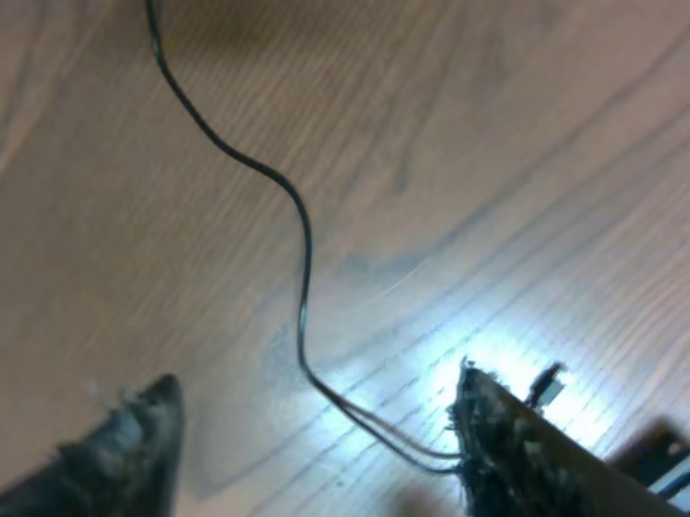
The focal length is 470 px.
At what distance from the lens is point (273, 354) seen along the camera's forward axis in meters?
0.271

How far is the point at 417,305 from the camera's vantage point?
0.264 m

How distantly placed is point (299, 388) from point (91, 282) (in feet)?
0.452

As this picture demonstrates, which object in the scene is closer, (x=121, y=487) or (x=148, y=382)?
(x=121, y=487)

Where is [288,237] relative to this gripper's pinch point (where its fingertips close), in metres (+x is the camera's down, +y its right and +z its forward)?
(-0.046, -0.024, 0.162)

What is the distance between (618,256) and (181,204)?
0.238m

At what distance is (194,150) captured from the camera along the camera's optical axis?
0.813 ft

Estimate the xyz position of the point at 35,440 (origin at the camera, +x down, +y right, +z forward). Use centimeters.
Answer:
(11.7, -20.0, 28.4)

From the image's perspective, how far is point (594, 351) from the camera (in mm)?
268

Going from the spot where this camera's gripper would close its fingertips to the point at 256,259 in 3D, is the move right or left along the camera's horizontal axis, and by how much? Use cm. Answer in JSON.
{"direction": "left", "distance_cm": 4.3}

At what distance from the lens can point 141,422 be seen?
3.05 inches

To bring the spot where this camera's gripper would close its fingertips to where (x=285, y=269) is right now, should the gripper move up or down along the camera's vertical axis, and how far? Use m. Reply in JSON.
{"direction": "up", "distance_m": 0.028}

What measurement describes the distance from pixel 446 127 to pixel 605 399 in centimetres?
17.9

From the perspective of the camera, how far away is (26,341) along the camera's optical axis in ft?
0.888

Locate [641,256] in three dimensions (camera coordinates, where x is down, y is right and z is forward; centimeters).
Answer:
(-0.1, 15.7, 25.7)

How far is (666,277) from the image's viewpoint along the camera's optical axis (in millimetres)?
260

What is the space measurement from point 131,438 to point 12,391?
274 millimetres

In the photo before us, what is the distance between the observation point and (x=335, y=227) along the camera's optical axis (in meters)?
0.256

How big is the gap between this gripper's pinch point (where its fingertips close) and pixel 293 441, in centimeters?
20.4

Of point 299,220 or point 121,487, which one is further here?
point 299,220

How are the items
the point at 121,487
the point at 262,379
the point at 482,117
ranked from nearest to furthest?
the point at 121,487 < the point at 482,117 < the point at 262,379

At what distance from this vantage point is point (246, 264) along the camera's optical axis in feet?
0.854

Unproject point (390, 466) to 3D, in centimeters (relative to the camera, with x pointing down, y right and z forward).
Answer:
(12.6, 2.7, 28.5)

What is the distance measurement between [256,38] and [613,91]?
18.1 cm

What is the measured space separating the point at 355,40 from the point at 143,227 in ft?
0.502

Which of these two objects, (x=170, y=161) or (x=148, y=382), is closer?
(x=170, y=161)

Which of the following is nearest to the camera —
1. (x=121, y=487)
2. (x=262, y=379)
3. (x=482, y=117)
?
(x=121, y=487)
